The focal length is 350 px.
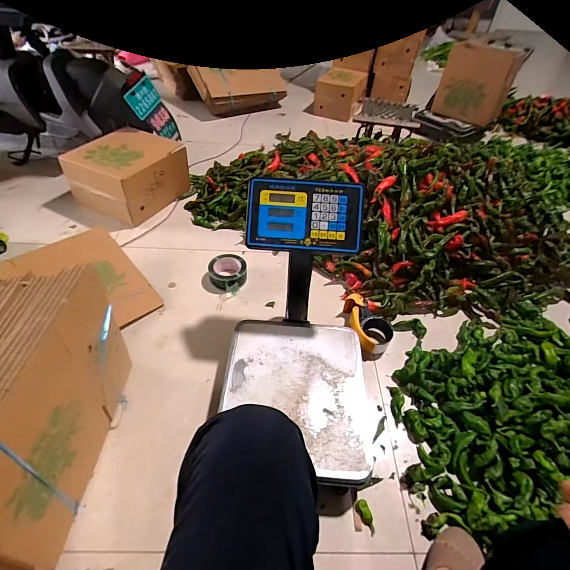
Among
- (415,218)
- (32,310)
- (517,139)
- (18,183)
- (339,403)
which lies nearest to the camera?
(32,310)

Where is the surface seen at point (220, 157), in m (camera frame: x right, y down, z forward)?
(-0.290, -0.574, 1.558)

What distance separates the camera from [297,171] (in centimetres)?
123.4

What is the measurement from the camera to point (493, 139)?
1654mm

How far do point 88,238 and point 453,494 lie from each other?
1.095m

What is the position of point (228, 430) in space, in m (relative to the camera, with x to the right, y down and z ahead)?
(-0.055, 0.141, 0.335)

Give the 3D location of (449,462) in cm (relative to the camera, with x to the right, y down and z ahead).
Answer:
(34.6, 37.3, 72.8)

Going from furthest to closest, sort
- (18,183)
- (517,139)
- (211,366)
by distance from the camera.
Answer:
(517,139) → (18,183) → (211,366)

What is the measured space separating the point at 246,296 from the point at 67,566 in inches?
26.27

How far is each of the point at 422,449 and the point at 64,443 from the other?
691mm

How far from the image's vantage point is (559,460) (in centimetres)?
67.3

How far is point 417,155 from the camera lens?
110.7cm

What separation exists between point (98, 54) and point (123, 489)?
188.1 centimetres

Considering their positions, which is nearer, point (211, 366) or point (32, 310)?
point (32, 310)

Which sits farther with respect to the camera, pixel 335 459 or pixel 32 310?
pixel 335 459

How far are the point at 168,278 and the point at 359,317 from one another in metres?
0.573

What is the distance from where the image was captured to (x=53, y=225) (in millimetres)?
1206

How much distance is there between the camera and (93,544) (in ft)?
2.005

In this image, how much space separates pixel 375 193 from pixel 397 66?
1.150 metres

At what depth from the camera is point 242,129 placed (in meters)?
1.729

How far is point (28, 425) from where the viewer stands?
48.4cm

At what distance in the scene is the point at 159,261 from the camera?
1.086 m
